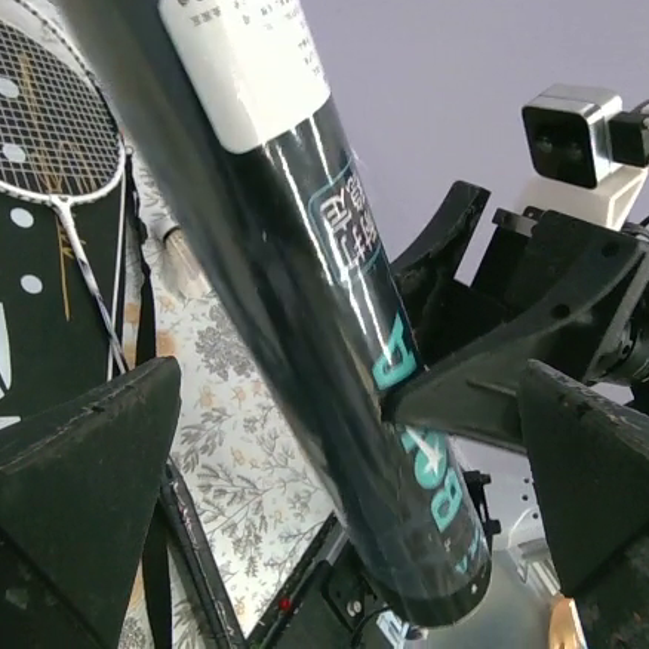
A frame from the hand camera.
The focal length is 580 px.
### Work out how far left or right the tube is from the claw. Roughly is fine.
I'd say 4 cm left.

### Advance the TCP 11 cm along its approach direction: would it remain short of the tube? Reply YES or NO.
NO

